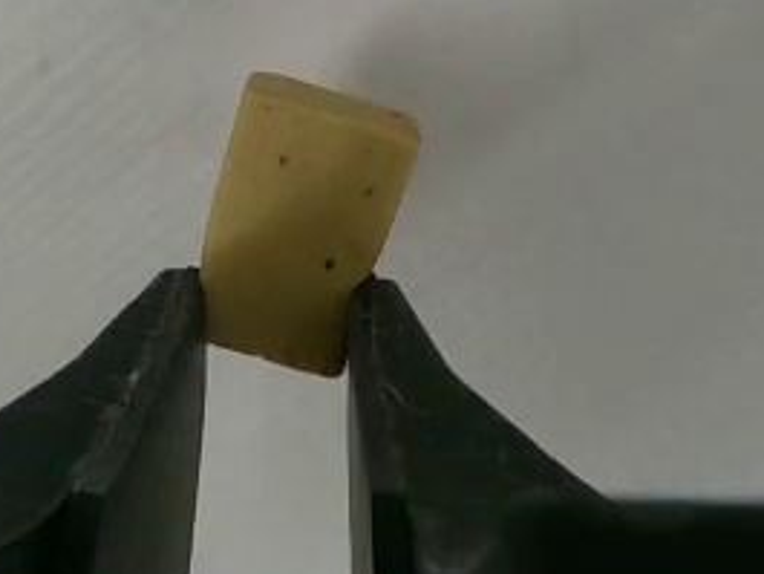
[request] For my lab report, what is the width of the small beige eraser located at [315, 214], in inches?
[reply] 0.8 inches
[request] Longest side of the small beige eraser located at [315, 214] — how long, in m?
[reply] 0.034 meters
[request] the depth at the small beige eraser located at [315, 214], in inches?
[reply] 5.3 inches
